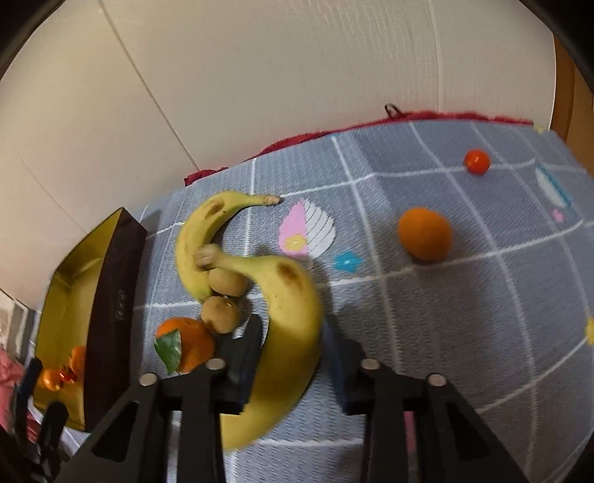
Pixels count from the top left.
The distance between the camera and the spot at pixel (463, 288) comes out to 12 cm.
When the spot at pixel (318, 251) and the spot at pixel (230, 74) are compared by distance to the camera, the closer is the spot at pixel (318, 251).
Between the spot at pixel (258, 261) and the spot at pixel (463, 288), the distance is 14 cm.
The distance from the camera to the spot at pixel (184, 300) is 19 cm.
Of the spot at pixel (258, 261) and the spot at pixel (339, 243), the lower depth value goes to the spot at pixel (258, 261).
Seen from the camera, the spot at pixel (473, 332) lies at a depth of 11 cm.
